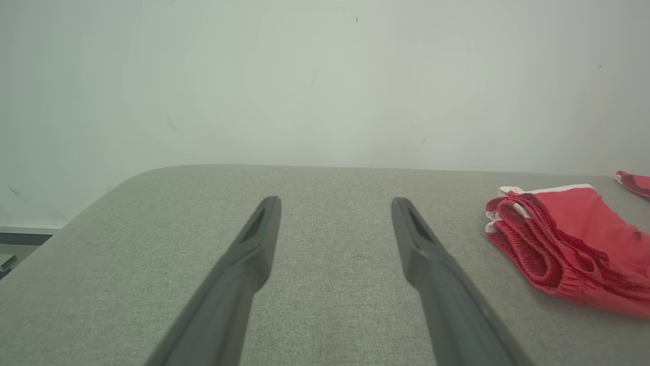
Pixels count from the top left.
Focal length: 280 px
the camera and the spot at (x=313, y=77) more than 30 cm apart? yes
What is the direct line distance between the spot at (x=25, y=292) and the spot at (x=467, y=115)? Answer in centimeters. 78.2 cm
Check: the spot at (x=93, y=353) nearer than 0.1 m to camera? no
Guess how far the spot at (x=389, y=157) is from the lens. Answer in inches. 27.0 in
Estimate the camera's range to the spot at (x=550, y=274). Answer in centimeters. 23.0 cm
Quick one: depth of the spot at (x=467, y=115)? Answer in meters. 0.646 m
